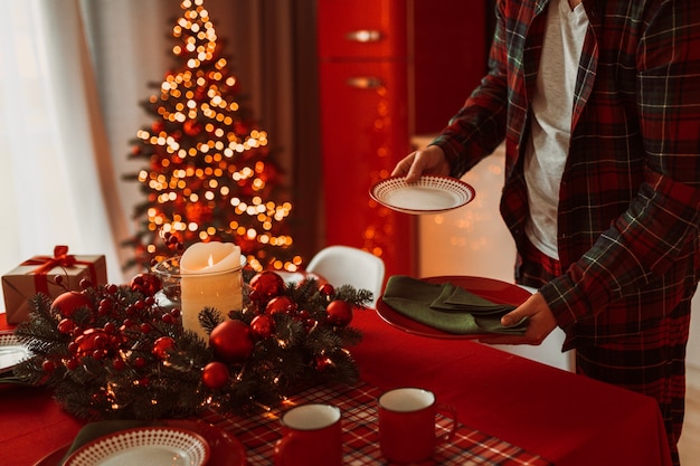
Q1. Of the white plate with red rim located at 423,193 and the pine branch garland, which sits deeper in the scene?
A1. the white plate with red rim

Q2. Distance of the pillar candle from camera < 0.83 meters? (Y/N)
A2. N

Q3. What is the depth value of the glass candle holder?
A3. about 1.90 meters

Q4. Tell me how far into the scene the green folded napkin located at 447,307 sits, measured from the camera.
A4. about 1.93 meters

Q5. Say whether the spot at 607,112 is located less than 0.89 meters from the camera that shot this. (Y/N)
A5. N

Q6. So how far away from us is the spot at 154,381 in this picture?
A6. about 1.77 meters

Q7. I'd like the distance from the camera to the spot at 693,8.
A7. about 1.90 meters

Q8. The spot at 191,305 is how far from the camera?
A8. about 1.90 meters

